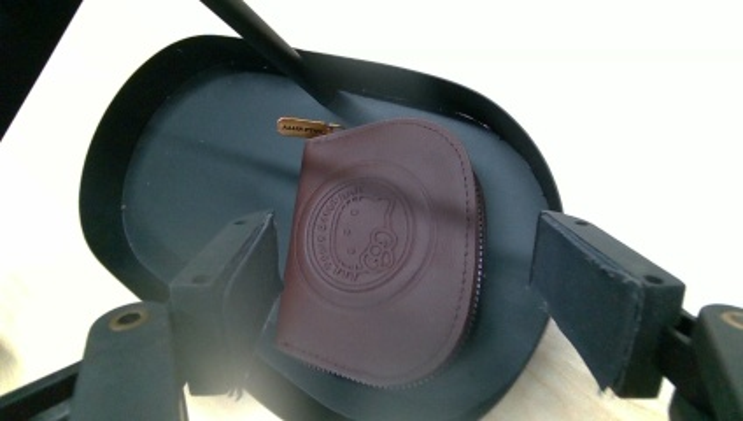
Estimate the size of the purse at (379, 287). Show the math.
Real span ≈ 10.5 cm
Endpoints: (365, 383), (406, 119)
Span in pixels = √((406 − 365)² + (383 − 119)²) = 267 px
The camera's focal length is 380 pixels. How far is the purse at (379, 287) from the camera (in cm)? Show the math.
Depth = focal length × real span / span in pixels = 380 × 10.5 / 267 = 14.9 cm
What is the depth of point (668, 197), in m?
0.140
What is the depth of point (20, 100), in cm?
40.9
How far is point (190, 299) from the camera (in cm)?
6.7
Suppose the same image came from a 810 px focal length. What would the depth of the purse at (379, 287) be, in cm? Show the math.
Depth = focal length × real span / span in pixels = 810 × 10.5 / 267 = 31.9 cm
